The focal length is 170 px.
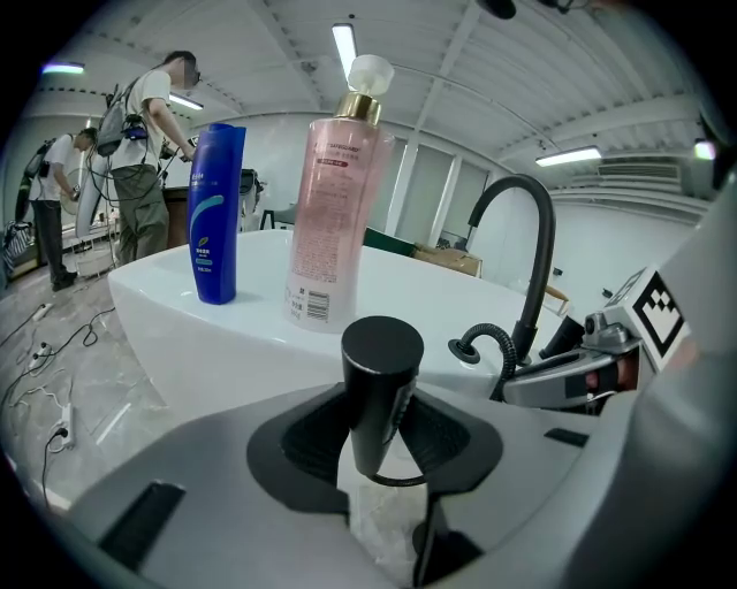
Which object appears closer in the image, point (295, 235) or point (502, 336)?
point (295, 235)

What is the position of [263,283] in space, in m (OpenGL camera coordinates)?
(-0.159, 0.021, -0.232)

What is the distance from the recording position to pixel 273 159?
2.719m

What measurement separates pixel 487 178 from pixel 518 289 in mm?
2441

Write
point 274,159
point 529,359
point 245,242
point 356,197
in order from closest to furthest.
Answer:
point 356,197 → point 529,359 → point 245,242 → point 274,159

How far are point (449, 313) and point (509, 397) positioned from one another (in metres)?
0.200

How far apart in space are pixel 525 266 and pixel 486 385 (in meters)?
4.783

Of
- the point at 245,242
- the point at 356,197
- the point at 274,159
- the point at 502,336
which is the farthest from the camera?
the point at 274,159

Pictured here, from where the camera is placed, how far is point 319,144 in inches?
4.07

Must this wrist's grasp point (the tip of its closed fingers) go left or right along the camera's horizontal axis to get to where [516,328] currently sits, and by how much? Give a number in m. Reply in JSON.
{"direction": "right", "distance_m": 0.202}

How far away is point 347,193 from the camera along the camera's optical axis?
0.386 feet

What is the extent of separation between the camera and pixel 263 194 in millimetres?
2975

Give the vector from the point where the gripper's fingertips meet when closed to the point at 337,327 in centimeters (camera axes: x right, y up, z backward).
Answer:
(-4.1, 2.4, -5.9)

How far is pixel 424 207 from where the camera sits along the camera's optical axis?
3.284 meters

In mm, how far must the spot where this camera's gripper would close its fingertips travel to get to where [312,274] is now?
98

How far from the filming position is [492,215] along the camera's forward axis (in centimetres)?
308.2

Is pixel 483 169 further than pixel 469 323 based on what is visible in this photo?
Yes

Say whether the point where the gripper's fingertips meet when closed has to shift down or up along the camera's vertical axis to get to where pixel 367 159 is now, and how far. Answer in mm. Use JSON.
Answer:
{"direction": "up", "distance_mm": 157}

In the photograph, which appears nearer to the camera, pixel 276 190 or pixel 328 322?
pixel 328 322

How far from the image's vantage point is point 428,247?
286.2 centimetres

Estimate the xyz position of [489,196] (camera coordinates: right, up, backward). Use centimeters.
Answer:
(23.6, 20.4, -27.9)

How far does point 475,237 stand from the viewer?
3.276m

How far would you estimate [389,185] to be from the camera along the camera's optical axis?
3.108 m

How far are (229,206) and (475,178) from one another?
443.2 centimetres

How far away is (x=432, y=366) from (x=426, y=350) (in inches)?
0.98

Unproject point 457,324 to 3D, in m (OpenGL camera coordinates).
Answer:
(0.145, -0.045, -0.274)

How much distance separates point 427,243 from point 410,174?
146.4 centimetres
